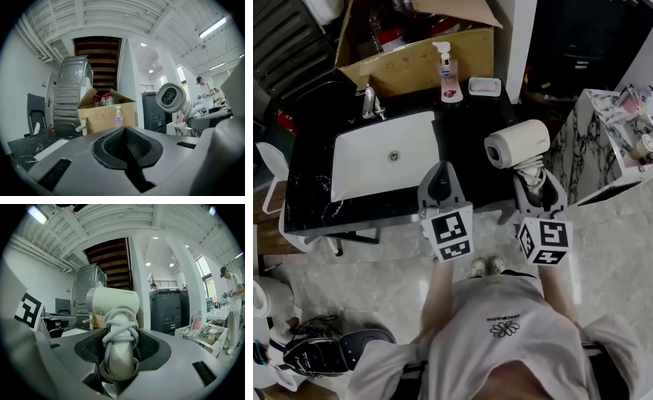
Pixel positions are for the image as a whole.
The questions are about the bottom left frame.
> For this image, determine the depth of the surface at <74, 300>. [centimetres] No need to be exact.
228 centimeters
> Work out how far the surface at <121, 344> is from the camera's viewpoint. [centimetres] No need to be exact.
7 centimeters
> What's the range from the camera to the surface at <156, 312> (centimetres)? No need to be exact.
86 centimeters
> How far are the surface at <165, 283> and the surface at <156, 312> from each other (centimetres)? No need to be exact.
635 centimeters
